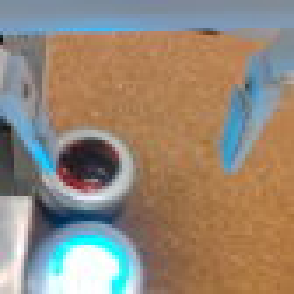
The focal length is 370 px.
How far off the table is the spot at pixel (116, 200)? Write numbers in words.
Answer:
Three centimetres
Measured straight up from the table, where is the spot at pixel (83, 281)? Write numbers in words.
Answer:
Four centimetres
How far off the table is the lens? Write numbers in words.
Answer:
Twenty-six centimetres
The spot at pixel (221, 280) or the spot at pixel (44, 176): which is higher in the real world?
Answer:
The spot at pixel (44, 176)
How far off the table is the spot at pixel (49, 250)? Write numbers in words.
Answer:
Four centimetres
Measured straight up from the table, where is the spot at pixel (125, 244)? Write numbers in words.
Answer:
Four centimetres
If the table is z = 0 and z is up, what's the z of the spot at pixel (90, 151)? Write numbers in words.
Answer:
Five centimetres
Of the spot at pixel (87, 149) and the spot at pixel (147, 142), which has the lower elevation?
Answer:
The spot at pixel (147, 142)
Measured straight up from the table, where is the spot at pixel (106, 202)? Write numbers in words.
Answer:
Four centimetres
